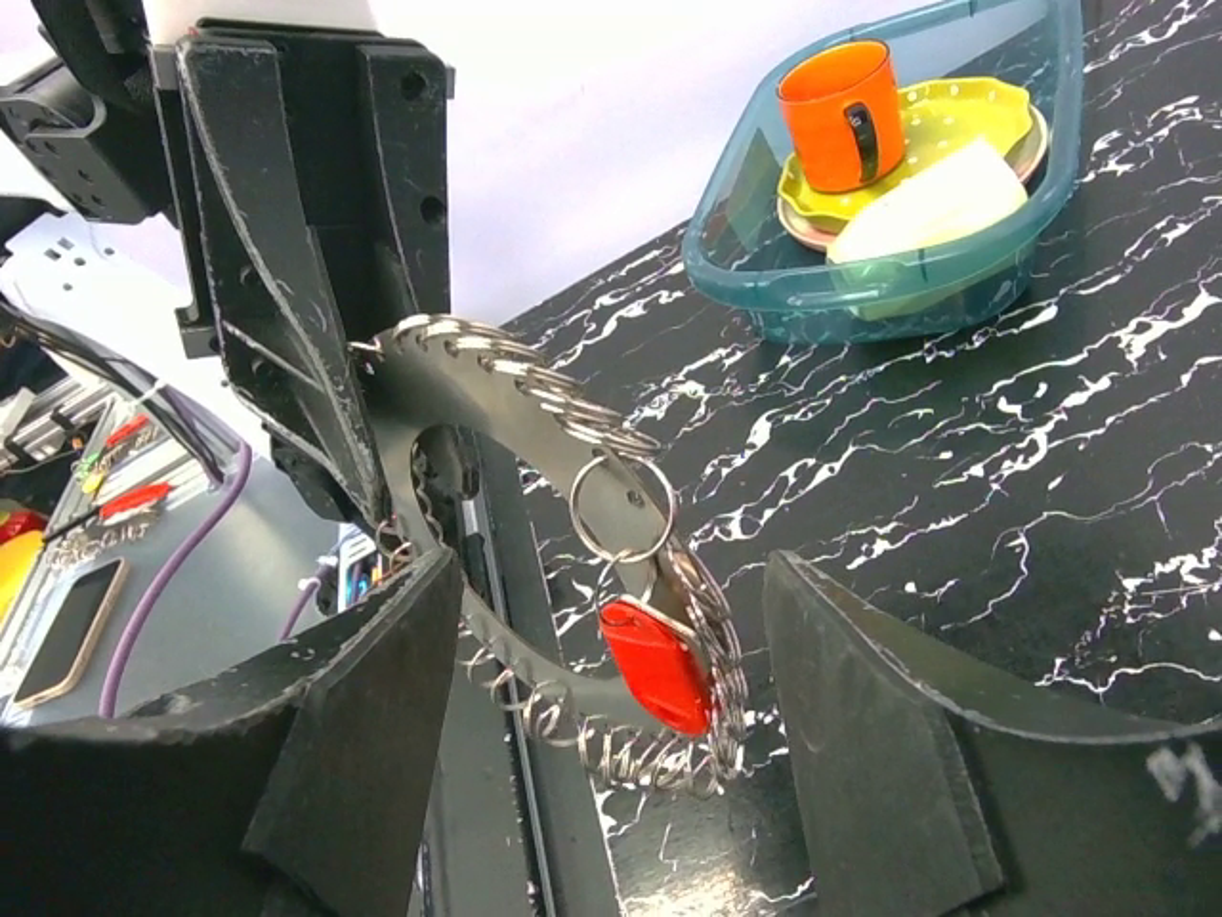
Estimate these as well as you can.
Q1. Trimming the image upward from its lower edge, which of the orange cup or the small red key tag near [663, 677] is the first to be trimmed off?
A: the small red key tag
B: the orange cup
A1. A: the small red key tag

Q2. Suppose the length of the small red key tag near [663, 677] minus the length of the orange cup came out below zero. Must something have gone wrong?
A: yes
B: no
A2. B: no

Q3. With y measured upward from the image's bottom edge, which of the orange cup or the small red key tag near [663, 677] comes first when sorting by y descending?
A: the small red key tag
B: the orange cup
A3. B: the orange cup

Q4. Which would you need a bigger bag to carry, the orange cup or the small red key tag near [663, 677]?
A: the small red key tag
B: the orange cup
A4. B: the orange cup

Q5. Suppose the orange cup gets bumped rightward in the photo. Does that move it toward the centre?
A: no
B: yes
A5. A: no

